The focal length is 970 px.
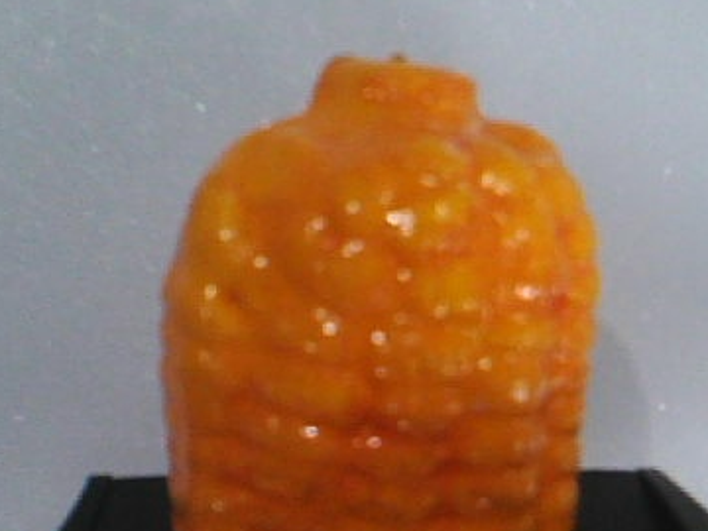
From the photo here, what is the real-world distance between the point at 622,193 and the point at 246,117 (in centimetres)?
5.7

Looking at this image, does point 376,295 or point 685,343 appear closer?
point 376,295

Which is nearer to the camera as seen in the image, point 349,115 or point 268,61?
point 349,115

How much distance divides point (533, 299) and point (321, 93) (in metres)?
0.029

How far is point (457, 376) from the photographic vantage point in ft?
0.269

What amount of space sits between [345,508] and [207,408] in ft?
0.049

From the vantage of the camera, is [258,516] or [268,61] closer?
[258,516]

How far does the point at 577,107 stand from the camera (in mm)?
143

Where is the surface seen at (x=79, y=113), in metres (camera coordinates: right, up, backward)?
(-0.041, 0.023, -0.145)

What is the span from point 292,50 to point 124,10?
0.025 meters

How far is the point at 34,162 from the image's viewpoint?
146 mm

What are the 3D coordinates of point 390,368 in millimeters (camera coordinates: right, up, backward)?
(3, -9, -81)

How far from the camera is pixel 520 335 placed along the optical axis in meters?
0.084

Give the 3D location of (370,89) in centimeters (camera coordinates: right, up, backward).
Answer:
(0.2, 1.6, -8.9)

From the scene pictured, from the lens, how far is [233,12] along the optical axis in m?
0.143

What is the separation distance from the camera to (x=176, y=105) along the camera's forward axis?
144mm

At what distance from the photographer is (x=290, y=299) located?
0.270 ft

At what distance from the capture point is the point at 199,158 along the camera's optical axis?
14.5 cm

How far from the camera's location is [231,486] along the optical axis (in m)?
0.086

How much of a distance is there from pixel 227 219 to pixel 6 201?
0.073 m

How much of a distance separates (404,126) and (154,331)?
7.4 cm
